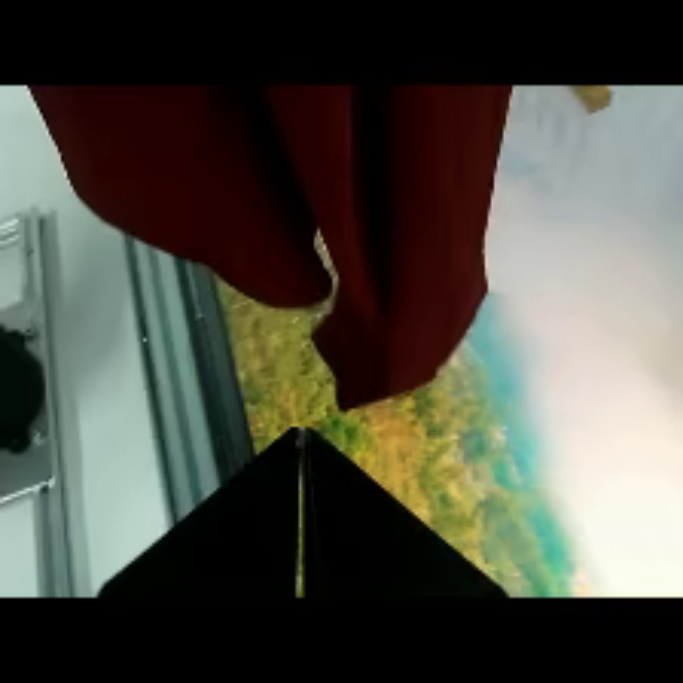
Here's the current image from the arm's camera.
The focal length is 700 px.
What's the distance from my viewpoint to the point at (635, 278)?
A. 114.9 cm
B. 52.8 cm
B.
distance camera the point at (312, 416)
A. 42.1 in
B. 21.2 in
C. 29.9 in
B.
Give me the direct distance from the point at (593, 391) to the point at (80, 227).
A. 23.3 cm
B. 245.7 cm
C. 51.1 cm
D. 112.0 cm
C.
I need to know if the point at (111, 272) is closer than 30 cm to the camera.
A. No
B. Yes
A.
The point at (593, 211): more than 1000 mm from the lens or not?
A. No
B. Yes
A.
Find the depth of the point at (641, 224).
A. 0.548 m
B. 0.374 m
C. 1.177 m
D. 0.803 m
A.
